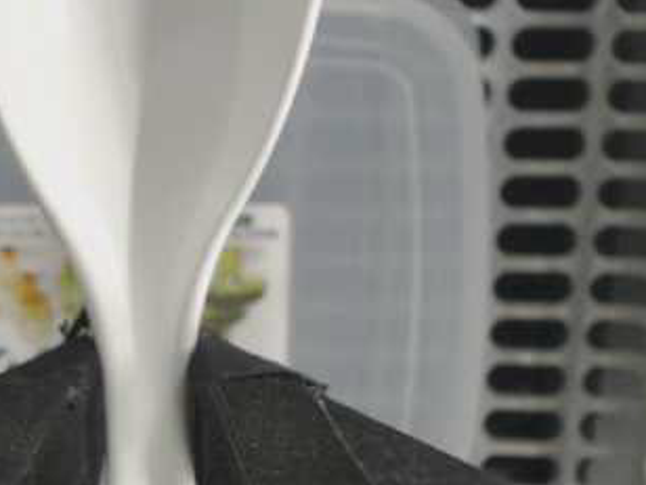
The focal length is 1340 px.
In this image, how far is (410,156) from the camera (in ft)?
1.063

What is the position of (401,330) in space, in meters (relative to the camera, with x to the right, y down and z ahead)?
(0.019, 0.022, 0.329)

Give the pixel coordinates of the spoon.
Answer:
[137,91]

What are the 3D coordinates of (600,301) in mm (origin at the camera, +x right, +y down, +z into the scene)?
(82, 18, 409)

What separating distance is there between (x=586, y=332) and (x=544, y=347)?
0.043ft

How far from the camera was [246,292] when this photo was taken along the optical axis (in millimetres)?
319

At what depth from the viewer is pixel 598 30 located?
15.35 inches

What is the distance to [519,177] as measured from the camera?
39.7 cm

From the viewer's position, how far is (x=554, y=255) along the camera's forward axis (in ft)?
1.318

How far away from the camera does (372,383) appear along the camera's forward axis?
0.329 meters

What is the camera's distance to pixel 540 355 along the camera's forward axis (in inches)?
15.73

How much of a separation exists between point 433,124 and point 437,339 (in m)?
0.052

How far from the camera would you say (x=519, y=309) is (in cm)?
39.8

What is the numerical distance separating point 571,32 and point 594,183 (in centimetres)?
4.4

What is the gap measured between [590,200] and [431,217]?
88 mm
